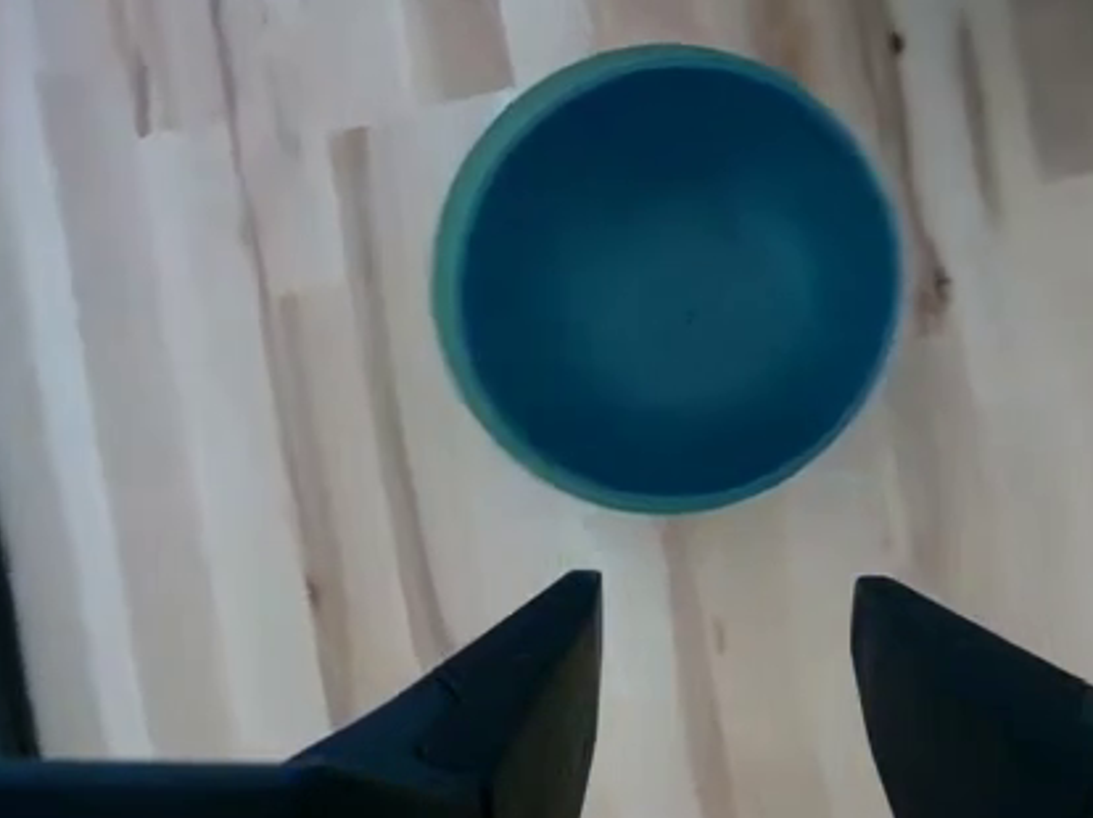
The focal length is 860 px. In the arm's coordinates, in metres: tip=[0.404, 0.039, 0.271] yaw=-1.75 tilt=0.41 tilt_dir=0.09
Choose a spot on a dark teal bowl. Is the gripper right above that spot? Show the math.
Dark teal bowl: at (671, 275)
Spot straight below the gripper: (744, 530)
Gap right in the picture ~ -0.028 m
Gap up in the picture ~ 0.104 m
Picture right, in the arm's axes = (cos(yaw), sin(yaw)) = (cos(-1.75), sin(-1.75)) = (-0.178, -0.984)
Picture up, in the arm's axes = (-sin(yaw), cos(yaw)) = (0.984, -0.178)
Move = gap right * picture right + gap up * picture up = -0.028 * (-0.178, -0.984) + 0.104 * (0.984, -0.178) = (0.107, 0.009) m
New position = tip + move = (0.404, 0.039) + (0.107, 0.009) = (0.511, 0.048) m
Length of the move = sqrt(0.107**2 + 0.009**2) = 0.107 m
Lined up (within 0.02 m)? 0.107 >= 0.02, so no
